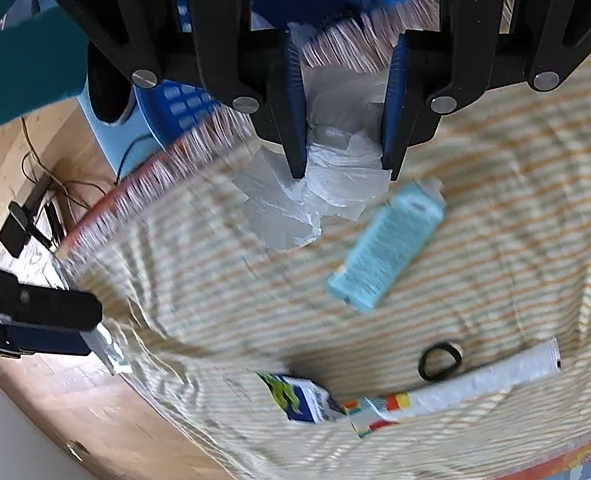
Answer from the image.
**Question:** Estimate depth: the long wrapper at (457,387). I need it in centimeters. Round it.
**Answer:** 24 cm

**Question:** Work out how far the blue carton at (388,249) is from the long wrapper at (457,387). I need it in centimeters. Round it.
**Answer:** 14 cm

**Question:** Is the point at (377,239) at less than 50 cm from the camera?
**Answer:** yes

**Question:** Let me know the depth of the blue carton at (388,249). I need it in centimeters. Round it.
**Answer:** 21 cm

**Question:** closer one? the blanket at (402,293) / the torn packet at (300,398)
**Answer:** the blanket

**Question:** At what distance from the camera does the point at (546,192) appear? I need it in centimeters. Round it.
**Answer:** 17 cm

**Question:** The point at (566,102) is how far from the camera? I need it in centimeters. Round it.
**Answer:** 15 cm

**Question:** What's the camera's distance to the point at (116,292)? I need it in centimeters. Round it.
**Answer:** 32 cm

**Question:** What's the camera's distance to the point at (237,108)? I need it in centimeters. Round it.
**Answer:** 8 cm

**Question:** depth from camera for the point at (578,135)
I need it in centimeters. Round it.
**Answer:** 15 cm

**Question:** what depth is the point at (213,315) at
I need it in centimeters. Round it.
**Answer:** 28 cm

